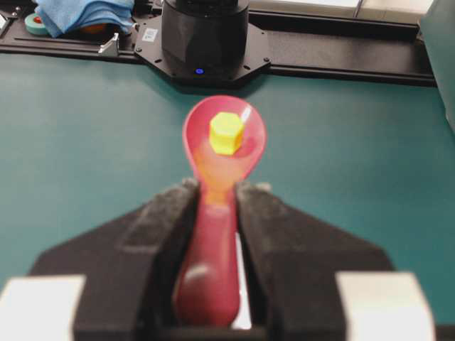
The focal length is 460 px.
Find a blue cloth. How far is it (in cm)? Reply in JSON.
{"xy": [82, 13], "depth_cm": 70.5}
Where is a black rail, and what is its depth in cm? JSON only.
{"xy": [340, 53], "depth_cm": 77.5}
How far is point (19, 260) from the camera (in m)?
0.44
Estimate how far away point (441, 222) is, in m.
0.53
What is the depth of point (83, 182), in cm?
51.6
